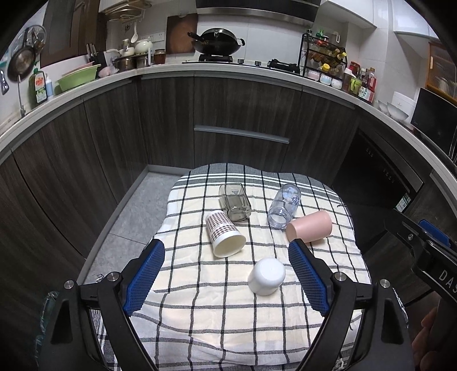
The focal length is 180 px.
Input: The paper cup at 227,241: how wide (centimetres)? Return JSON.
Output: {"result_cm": 6.1}
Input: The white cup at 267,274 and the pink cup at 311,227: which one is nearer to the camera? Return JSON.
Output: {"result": "white cup"}
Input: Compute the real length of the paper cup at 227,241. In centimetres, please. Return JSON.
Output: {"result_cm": 10.6}
